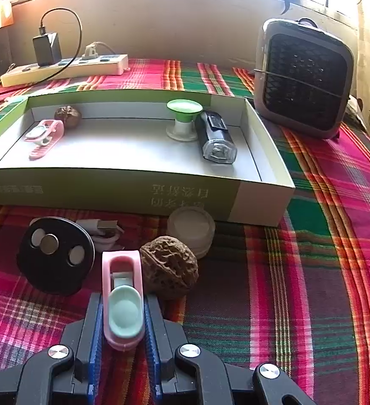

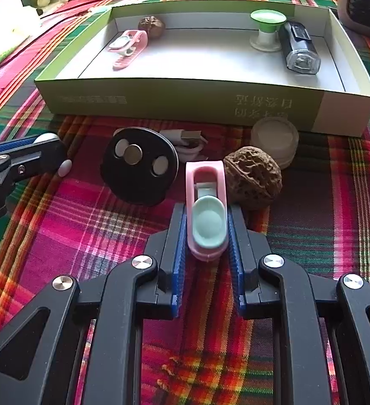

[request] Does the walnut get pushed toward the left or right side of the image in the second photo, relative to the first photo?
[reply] Right.
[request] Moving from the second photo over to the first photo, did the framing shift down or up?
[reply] Up.
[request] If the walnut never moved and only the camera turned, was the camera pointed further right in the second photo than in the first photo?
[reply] No.
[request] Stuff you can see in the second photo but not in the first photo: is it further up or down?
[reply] Down.
